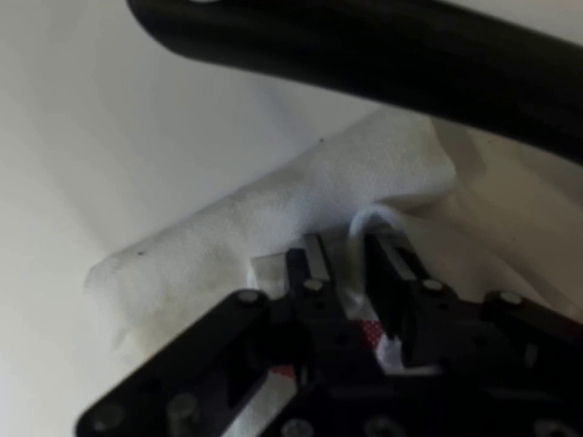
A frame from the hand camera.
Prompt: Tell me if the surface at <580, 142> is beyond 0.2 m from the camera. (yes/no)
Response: No.

